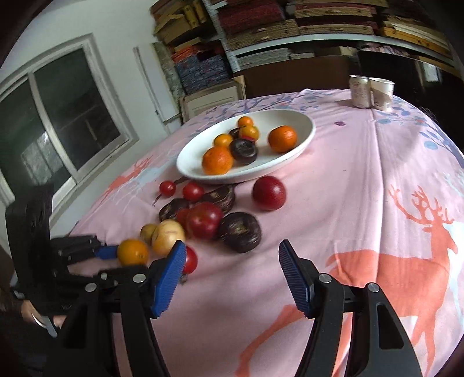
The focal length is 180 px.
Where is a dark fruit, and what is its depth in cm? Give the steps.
Pixel: (239, 230)
Edges: (227, 214), (253, 248)
Size in the image = √((253 - 227)² + (248 - 214)²) = 43 px
Actual size ≈ 4.2 cm
Distance = focal length × actual size / size in the image = 180 × 4.2 / 43 = 17.6 cm
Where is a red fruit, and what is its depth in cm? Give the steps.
Pixel: (269, 192)
Edges: (252, 193), (286, 193)
Size in the image = 286 - 252 = 34 px
Actual size ≈ 3.7 cm
Distance = focal length × actual size / size in the image = 180 × 3.7 / 34 = 19.6 cm
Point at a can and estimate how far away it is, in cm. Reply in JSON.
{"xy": [360, 85], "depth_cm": 30.7}
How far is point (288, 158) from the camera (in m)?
0.209
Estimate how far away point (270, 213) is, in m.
0.195
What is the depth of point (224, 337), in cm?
10.4
